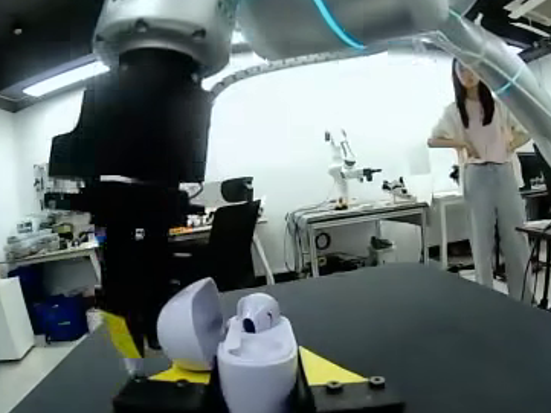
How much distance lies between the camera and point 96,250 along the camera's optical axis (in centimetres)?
246.2

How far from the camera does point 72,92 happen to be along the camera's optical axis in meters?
3.012

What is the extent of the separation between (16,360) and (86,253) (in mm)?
1145

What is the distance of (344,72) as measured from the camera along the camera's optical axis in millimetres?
3193

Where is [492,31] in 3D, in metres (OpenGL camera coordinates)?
(2.580, 2.141, -2.768)

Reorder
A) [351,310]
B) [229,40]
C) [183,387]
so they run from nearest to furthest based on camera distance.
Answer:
1. [183,387]
2. [229,40]
3. [351,310]

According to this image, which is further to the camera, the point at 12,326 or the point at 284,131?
the point at 284,131

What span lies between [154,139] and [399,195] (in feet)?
8.252

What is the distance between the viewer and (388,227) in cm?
313.0

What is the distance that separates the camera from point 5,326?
1653mm

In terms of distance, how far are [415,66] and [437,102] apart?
0.494 meters

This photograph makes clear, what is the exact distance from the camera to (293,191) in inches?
122.82

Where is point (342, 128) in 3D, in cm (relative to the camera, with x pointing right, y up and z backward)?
(67.8, 79.0, -314.8)

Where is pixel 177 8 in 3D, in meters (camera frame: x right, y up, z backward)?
(-0.053, 0.113, -0.151)

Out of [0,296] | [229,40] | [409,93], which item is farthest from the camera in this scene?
[409,93]

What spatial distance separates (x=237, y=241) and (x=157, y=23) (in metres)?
1.896

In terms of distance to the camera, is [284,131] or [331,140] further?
[284,131]

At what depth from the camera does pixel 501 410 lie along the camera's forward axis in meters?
0.180

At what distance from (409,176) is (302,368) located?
3.078m

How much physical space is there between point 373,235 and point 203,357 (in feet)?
10.511

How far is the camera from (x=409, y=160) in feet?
10.400

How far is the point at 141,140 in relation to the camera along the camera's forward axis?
15.9 centimetres

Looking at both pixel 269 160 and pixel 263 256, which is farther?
pixel 269 160
